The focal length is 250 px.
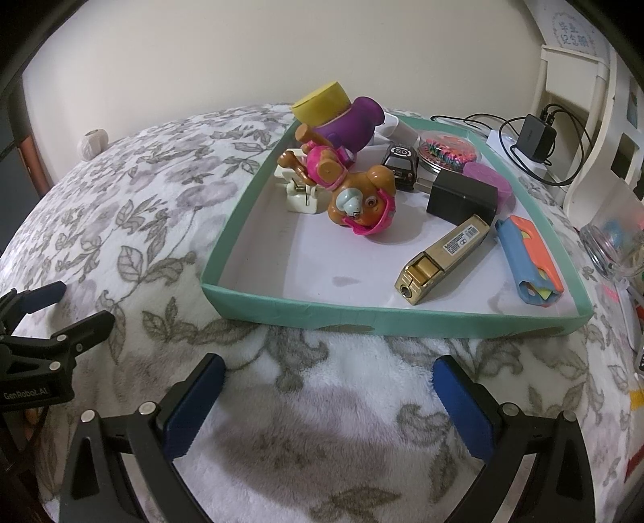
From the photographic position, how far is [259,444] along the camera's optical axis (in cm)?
8.6

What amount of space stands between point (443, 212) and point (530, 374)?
0.126m

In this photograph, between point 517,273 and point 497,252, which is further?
point 497,252

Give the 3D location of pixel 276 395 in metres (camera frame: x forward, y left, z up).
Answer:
(0.100, 0.022, -0.049)

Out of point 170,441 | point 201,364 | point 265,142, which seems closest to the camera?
point 170,441

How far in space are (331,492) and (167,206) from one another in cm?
24.8

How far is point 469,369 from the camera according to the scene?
0.341 ft

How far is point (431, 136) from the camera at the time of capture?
0.214 metres

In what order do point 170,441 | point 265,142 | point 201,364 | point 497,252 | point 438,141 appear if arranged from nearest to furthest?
point 170,441 < point 201,364 < point 497,252 < point 438,141 < point 265,142

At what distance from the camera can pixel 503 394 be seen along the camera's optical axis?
94 millimetres

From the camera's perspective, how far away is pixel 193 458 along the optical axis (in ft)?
0.258

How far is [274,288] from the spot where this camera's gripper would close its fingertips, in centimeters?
4.5

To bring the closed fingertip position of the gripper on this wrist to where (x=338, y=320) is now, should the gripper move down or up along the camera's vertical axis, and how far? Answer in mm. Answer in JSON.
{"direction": "up", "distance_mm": 21}

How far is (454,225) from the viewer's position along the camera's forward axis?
0.164 meters

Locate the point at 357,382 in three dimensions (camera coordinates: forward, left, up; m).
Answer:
(0.104, -0.014, -0.044)

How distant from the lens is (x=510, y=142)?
0.260m

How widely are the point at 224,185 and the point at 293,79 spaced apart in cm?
39.0

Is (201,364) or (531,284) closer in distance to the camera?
(201,364)

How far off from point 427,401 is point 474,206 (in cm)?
12.9

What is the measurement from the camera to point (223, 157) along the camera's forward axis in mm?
244

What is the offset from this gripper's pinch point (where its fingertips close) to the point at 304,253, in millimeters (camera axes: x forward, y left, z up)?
(17, 14, 54)

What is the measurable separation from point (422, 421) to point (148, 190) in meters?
0.322

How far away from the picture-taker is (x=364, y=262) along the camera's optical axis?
0.142 metres

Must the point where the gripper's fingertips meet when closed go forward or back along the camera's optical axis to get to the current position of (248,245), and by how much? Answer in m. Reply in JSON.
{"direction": "forward", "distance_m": 0.019}

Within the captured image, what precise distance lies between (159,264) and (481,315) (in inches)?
7.67

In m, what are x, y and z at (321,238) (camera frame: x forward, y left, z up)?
(0.154, 0.003, 0.028)
